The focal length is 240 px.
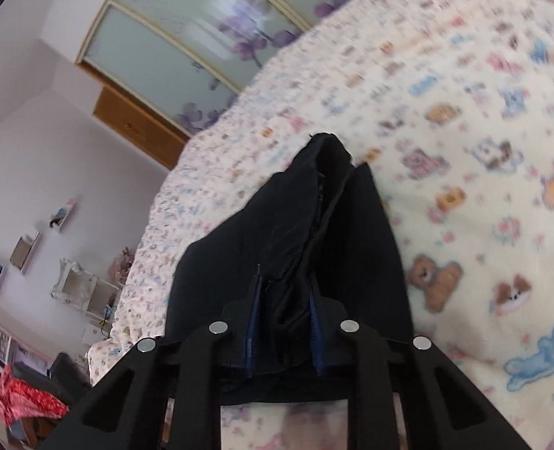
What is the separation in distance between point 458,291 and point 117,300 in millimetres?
2387

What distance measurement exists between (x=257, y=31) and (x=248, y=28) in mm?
85

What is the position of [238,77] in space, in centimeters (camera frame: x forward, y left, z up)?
(182.6, 35.9, 132.5)

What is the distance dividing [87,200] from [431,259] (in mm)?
3060

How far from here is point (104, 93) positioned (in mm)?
2156

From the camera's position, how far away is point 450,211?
12.9cm

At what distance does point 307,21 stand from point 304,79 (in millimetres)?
1548

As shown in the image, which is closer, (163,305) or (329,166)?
(329,166)

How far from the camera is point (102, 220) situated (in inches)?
86.56

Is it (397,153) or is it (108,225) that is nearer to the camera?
(397,153)

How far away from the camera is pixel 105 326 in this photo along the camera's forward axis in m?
1.588

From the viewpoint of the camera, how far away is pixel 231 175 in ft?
1.690

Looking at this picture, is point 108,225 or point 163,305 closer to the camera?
point 163,305

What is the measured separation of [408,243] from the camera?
5.69 inches

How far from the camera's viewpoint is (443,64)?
18.1 cm

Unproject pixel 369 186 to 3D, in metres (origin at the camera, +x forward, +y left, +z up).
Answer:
(0.182, -0.075, 0.031)

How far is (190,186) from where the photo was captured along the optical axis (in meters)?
0.784
